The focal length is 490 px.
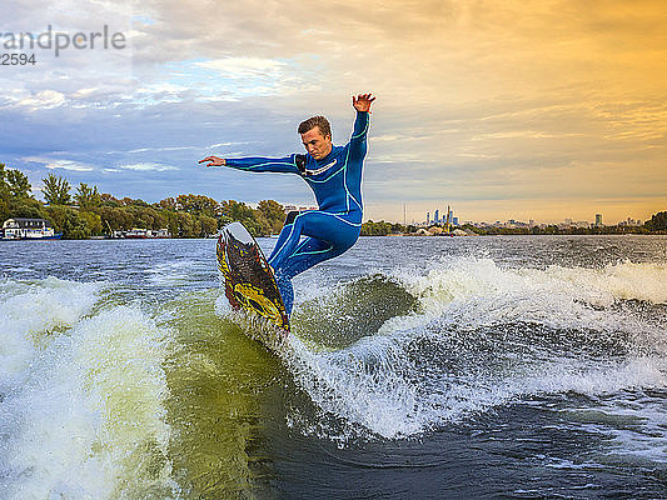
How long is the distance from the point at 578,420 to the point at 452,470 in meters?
1.68

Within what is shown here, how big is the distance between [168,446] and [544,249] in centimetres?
4655

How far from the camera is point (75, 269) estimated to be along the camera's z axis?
18060mm

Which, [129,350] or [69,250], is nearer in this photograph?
[129,350]

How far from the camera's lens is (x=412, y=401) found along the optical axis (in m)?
4.74

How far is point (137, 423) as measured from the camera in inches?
144

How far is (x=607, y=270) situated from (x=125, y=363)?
48.9 feet

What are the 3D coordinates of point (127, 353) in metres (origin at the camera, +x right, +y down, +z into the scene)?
(-1.97, 0.98, 4.58)

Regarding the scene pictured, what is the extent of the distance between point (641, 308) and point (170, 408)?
9.92 metres

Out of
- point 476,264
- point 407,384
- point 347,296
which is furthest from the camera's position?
point 476,264

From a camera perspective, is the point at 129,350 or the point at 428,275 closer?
the point at 129,350

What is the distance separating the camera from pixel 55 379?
151 inches

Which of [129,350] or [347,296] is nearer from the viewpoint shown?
[129,350]

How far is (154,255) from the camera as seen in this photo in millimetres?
27626

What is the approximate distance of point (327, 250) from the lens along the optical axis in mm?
6235

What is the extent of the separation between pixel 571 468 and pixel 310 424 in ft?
6.59

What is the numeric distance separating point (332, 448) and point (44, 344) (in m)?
3.74

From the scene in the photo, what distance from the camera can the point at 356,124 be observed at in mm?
5545

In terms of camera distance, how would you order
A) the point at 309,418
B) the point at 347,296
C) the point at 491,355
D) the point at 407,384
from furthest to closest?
the point at 347,296, the point at 491,355, the point at 407,384, the point at 309,418

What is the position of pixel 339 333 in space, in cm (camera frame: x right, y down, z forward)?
(9, 124, 726)

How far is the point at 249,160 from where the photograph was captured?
629 centimetres

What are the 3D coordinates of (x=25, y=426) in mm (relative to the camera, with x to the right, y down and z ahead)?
(-2082, 1197, 3226)

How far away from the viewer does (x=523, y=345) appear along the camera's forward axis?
22.8ft
